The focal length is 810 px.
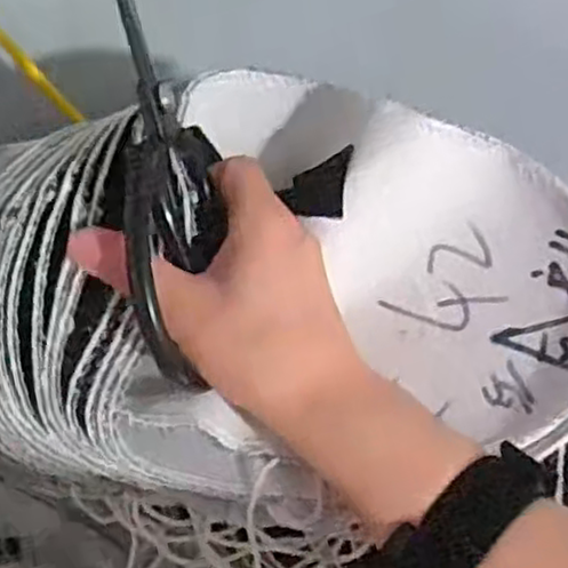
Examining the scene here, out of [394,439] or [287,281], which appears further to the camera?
[287,281]

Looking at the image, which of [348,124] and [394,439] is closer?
[394,439]

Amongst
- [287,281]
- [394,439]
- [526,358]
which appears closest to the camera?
[394,439]

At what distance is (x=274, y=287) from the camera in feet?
1.036

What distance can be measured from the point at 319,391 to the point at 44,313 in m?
0.122

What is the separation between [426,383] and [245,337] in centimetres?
10.0

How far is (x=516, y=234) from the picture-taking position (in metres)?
0.360

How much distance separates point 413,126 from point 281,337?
0.110 m

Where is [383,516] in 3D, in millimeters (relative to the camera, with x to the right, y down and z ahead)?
(34, 80, 282)

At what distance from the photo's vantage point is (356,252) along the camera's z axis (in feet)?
1.240

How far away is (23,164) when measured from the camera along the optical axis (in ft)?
1.226

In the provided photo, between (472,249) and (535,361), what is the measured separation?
0.056 meters

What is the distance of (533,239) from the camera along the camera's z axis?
1.173ft

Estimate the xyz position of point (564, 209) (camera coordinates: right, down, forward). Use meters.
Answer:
(0.117, -0.031, 0.348)

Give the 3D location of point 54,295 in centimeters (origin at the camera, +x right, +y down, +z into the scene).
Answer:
(-9.6, 0.5, 33.6)

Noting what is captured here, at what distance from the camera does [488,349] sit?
362 millimetres

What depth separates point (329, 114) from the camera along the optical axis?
0.386 metres

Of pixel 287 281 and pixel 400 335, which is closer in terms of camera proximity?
pixel 287 281

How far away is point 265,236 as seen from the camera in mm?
328

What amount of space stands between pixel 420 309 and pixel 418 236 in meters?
0.034

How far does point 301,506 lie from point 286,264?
4.02 inches

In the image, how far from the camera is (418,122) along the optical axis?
34.4cm

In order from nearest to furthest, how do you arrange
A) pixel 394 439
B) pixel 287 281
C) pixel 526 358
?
pixel 394 439 < pixel 287 281 < pixel 526 358
